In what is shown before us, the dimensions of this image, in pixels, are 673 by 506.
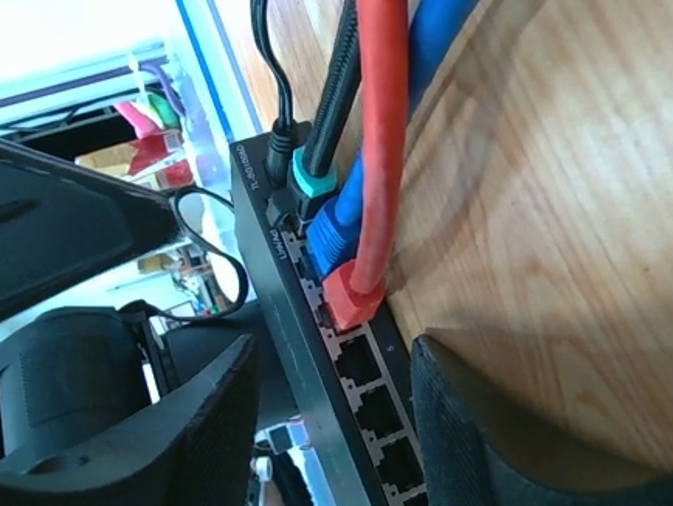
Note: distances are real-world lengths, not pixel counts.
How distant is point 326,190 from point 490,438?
75 mm

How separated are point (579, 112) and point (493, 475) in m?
0.041

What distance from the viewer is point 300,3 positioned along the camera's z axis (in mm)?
151

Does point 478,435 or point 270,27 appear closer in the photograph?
point 478,435

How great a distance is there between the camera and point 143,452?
0.074 metres

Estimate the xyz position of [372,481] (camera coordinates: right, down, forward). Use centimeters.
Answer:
(0.9, 5.8, 15.2)

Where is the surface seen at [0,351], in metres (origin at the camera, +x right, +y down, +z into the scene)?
(-0.151, 0.044, 0.268)

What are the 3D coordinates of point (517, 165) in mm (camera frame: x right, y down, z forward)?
(25, -12, 83)

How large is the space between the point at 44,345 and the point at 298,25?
186 mm

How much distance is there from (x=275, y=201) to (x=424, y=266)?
48mm

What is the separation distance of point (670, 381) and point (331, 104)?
71mm

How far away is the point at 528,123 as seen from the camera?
7.7 cm

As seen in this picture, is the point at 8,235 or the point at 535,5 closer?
the point at 535,5

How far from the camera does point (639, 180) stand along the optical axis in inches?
2.43

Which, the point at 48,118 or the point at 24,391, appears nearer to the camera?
the point at 24,391

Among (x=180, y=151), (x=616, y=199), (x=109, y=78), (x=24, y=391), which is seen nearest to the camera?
(x=616, y=199)

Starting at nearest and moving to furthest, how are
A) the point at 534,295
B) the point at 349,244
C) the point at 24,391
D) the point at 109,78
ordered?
the point at 534,295, the point at 349,244, the point at 24,391, the point at 109,78

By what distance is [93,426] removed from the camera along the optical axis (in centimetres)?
24.1

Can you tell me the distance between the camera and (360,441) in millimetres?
156

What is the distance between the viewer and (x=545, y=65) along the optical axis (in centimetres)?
7.0

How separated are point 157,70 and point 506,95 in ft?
1.772

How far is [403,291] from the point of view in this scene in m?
0.148

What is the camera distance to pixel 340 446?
0.165m
